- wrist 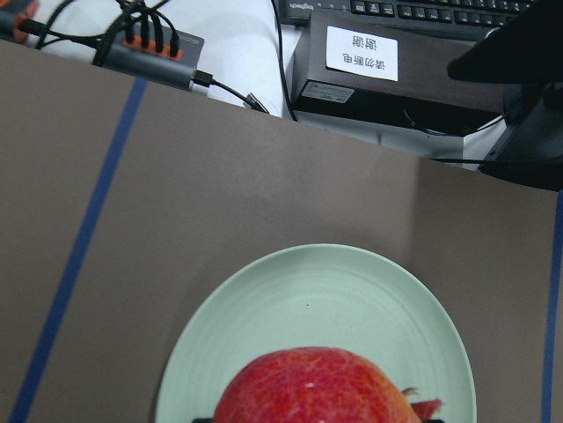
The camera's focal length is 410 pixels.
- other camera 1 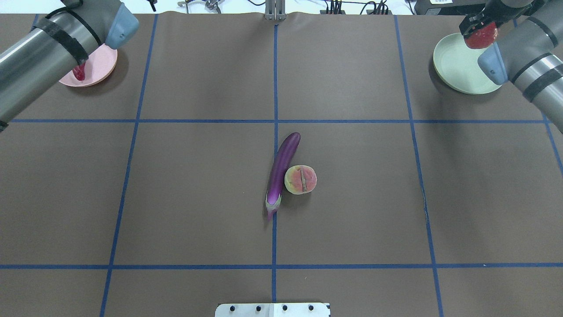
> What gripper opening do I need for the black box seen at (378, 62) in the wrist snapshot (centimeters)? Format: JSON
{"answer_cm": 10.3}
